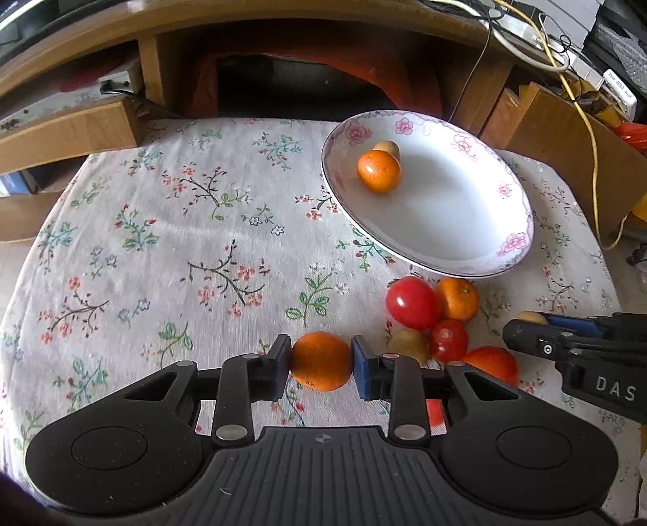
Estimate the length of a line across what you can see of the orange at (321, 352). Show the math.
Real size ≈ 2.9 cm
Edges: (319, 392), (323, 331)
Size in the image = √((323 - 319)² + (392 - 331)²) = 61 px
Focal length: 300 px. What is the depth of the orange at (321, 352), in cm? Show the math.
Distance from the camera = focal length · real size / size in the image = 300 · 2.9 / 61 = 14.3 cm
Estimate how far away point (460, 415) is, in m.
0.071
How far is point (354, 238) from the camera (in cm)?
22.1
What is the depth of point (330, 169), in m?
0.211
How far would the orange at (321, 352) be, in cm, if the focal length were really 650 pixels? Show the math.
Distance from the camera = focal length · real size / size in the image = 650 · 2.9 / 61 = 30.9 cm
